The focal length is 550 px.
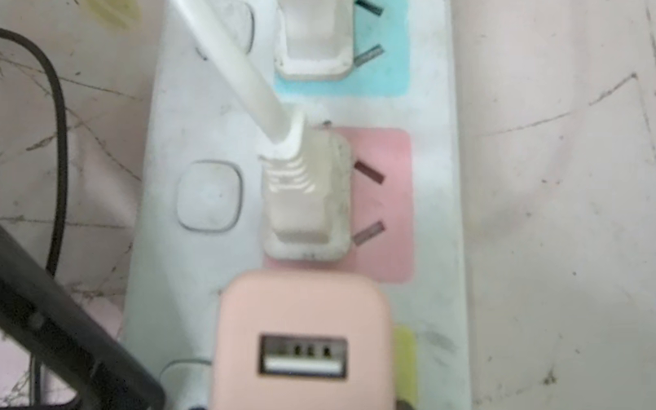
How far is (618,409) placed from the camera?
15.3cm

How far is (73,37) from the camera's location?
0.173 m

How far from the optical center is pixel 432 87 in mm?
139

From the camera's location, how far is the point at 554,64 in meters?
0.170

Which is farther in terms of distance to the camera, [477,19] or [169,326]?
[477,19]

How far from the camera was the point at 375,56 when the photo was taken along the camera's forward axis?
0.141 m

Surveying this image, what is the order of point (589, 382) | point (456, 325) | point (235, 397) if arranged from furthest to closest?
point (589, 382)
point (456, 325)
point (235, 397)

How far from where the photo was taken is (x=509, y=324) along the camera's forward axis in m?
0.157

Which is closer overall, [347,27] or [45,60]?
[347,27]

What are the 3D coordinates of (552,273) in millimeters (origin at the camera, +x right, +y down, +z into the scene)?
(61, 16, 159)

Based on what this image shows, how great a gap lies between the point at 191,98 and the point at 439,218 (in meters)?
0.069

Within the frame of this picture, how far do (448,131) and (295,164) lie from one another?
51 millimetres

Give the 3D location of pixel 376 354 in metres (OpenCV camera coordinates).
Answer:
(0.006, 0.019, 0.081)

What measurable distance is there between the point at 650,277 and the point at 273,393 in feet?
0.408

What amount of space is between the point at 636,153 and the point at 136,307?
0.144m

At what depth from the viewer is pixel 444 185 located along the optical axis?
134 millimetres

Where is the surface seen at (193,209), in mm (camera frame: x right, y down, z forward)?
(-34, 0, 135)

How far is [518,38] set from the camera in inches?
6.75

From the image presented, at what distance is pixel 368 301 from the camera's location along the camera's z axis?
8.3 centimetres

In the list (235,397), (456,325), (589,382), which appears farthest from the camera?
(589,382)

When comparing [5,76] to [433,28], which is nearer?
[433,28]
